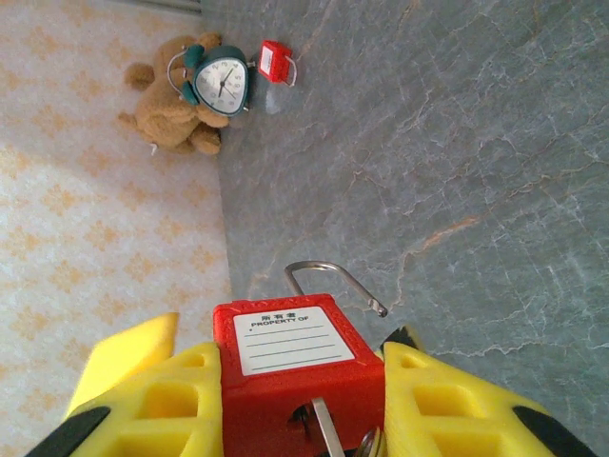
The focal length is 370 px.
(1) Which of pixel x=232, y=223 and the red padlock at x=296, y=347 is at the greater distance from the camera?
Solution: pixel x=232, y=223
